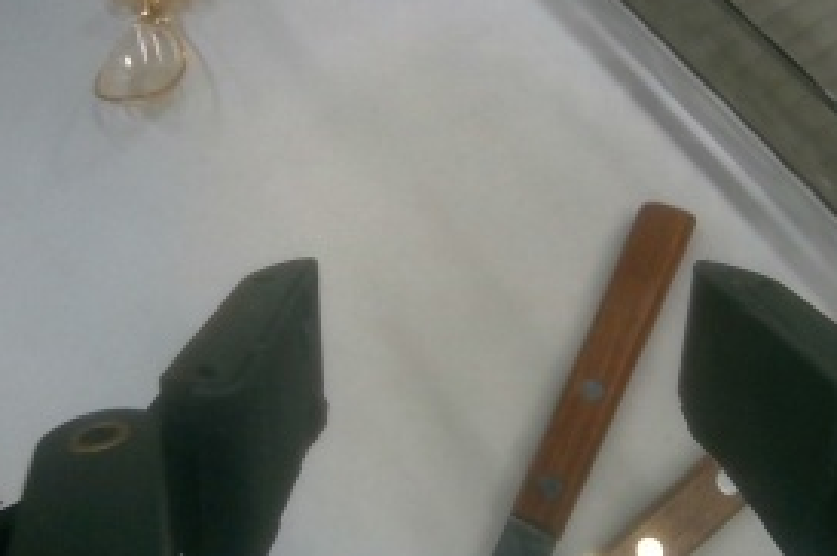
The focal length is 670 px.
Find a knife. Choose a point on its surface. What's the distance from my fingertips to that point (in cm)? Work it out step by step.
Where the fingertips would meet: at (494, 298), depth ≈ 11.2 cm
Knife: at (646, 267), depth ≈ 18.5 cm
Forward = object depth - fingertip depth = 18.5 - 11.2 = 7.3 cm
Right of the fingertips ≈ 4.8 cm
Down from the fingertips ≈ -0.4 cm
Total distance = sqrt(forward^2 + right^2 + down^2) = sqrt(7.3^2 + 4.8^2 + (-0.4)^2) = 8.7 cm
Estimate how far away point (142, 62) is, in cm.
21.8
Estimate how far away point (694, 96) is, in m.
0.22
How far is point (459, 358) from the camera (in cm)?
18.5
